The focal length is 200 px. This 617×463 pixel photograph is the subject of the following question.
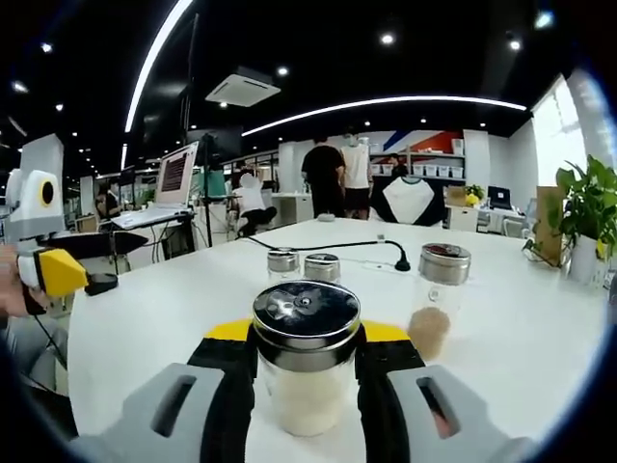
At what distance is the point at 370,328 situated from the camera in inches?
3.54

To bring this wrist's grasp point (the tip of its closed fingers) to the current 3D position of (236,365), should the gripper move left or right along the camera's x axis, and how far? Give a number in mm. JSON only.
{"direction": "left", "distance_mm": 37}

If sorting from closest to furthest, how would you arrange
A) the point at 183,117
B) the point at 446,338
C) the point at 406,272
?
1. the point at 446,338
2. the point at 406,272
3. the point at 183,117

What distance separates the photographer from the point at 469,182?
3282 mm

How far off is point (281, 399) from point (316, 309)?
7.0 cm

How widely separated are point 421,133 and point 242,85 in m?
4.078

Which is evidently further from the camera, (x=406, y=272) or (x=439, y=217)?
(x=439, y=217)

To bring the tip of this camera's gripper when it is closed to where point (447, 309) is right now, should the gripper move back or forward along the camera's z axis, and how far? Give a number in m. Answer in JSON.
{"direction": "forward", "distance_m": 0.019}

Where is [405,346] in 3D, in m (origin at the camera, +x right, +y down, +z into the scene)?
(0.042, 0.049, 0.069)

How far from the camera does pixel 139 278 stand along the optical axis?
343 millimetres

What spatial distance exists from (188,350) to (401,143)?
5399 mm

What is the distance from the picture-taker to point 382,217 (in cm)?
112.7

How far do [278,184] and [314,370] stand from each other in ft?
20.717

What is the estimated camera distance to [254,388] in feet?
0.473

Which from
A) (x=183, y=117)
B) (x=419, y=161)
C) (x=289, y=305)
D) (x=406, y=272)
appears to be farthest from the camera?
(x=419, y=161)

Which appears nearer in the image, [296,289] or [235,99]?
[296,289]

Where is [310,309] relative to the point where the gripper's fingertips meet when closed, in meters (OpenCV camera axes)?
(-0.009, -0.019, -0.036)

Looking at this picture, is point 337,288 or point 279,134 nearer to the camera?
point 337,288

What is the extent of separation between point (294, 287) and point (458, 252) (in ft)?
0.511

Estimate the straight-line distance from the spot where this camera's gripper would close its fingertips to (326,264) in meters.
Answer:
0.106

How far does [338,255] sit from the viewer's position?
519 millimetres

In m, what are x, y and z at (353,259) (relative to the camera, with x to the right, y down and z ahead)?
(0.113, 0.069, 0.481)

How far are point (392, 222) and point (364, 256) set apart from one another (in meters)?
0.686

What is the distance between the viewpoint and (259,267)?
44.6 cm

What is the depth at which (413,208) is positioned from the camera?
1042 mm

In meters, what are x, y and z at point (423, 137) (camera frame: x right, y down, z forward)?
(2.816, -2.269, 3.931)

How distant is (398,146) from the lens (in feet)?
14.448
